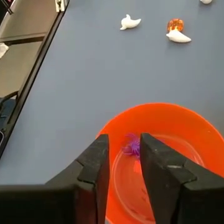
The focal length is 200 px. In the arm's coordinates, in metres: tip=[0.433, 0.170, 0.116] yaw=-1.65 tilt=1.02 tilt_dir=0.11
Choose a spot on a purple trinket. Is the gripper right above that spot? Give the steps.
Purple trinket: at (131, 147)
Going straight down, the gripper lands at: (147, 196)
Error right in the image ≈ -0.011 m
Error up in the image ≈ 0.048 m
Image right, in the arm's axes = (cos(yaw), sin(yaw)) = (cos(-1.65), sin(-1.65)) = (-0.079, -0.997)
Image up, in the arm's axes = (-sin(yaw), cos(yaw)) = (0.997, -0.079)
Move = error right × image right + error up × image up = -0.011 × (-0.079, -0.997) + 0.048 × (0.997, -0.079) = (0.049, 0.007) m
Goal = tip + move = (0.433, 0.170) + (0.049, 0.007) = (0.482, 0.177) m
Distance to move = √(0.049² + 0.007²) = 0.049 m
Lined up (within 0.02 m)? 0.049 ≥ 0.02, so no
